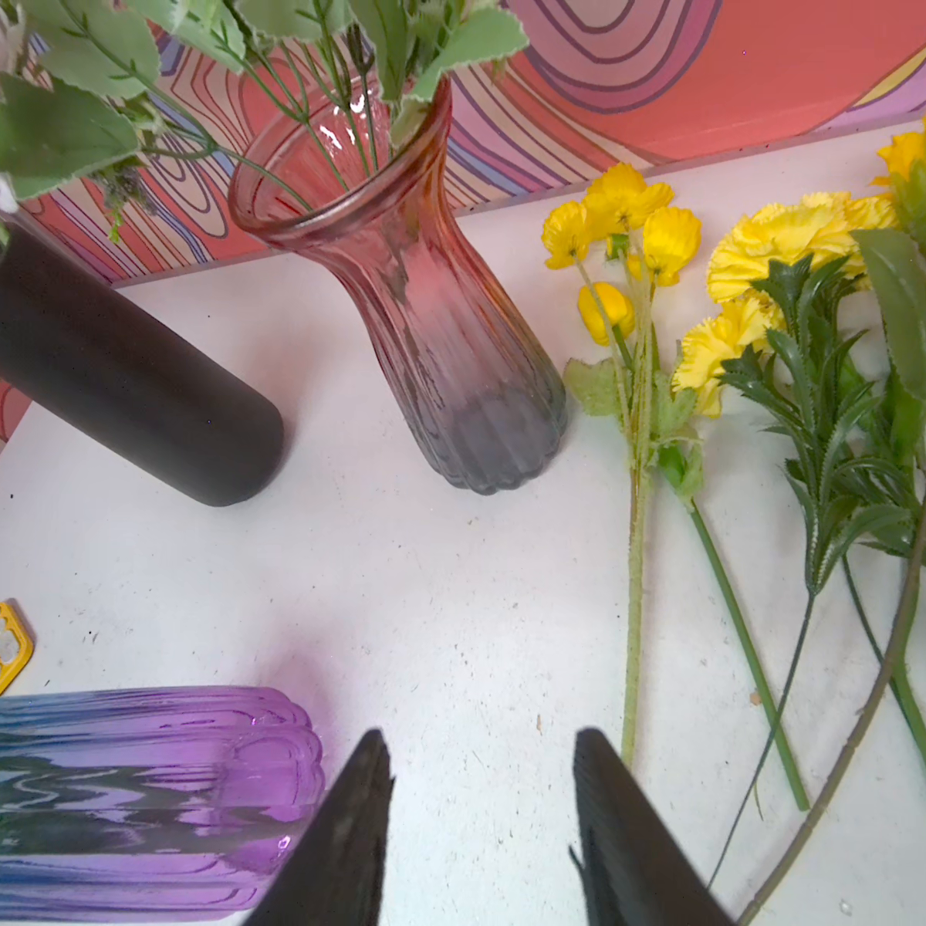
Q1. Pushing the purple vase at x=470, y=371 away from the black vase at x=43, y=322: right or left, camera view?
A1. right

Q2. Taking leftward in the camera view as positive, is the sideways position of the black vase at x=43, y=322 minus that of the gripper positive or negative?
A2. positive

